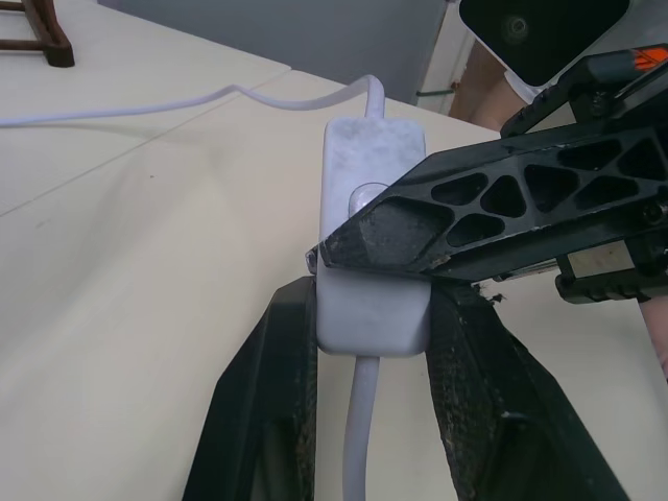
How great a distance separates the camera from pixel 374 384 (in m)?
0.089

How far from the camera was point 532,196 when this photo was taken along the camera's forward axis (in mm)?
84

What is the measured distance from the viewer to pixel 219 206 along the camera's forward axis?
0.935ft

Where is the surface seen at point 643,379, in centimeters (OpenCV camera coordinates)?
(18.0, 7.4, 23.7)

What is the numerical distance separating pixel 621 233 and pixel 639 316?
25.1cm

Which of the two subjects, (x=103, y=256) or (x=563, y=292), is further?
(x=103, y=256)

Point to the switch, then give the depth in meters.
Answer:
(373,313), 0.083 meters

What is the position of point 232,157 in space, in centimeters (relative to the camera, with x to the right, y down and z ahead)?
(-8.3, -7.8, 33.7)

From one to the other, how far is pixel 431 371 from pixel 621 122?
66 millimetres

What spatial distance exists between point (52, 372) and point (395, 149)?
0.572ft

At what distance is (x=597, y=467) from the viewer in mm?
54

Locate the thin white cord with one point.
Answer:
[354,438]

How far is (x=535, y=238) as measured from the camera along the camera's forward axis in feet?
0.269

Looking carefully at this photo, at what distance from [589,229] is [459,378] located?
4.3 centimetres

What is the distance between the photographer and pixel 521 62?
0.417 feet

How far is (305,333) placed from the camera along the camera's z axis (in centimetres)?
7.1

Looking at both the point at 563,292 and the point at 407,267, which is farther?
the point at 563,292

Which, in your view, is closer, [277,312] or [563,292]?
[277,312]

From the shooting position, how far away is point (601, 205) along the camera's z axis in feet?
0.264
